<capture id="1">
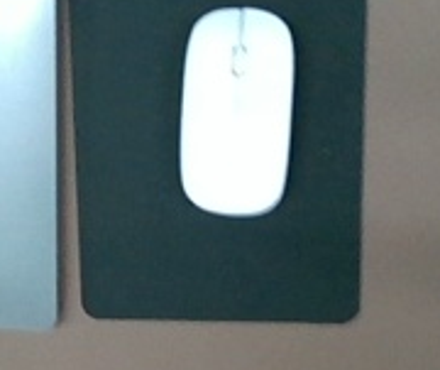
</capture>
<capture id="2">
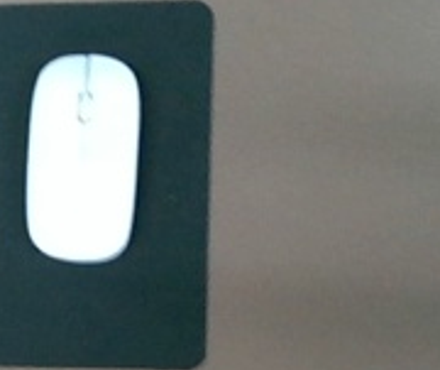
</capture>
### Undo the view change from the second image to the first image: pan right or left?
right

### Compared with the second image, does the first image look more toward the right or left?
left

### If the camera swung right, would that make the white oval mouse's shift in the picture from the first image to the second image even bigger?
yes

